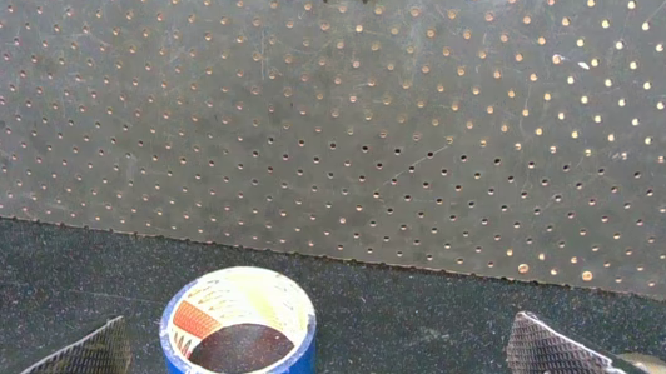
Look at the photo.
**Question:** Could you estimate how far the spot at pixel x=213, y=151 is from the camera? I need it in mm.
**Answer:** Relative to the camera, the spot at pixel x=213, y=151 sits at a depth of 355 millimeters.

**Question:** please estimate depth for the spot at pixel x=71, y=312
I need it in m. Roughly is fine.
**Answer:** The z-distance from the camera to the spot at pixel x=71, y=312 is 0.30 meters.

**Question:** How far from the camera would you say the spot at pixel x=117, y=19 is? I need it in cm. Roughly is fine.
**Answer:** The spot at pixel x=117, y=19 lies at roughly 33 centimeters from the camera.

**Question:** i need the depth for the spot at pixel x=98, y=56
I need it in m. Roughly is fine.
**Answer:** Relative to the camera, the spot at pixel x=98, y=56 sits at a depth of 0.34 meters.

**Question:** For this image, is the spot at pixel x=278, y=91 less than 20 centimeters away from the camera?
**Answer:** No

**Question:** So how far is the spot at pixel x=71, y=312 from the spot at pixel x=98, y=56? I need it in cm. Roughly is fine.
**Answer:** The segment joining the spot at pixel x=71, y=312 and the spot at pixel x=98, y=56 has a length of 21 centimeters.

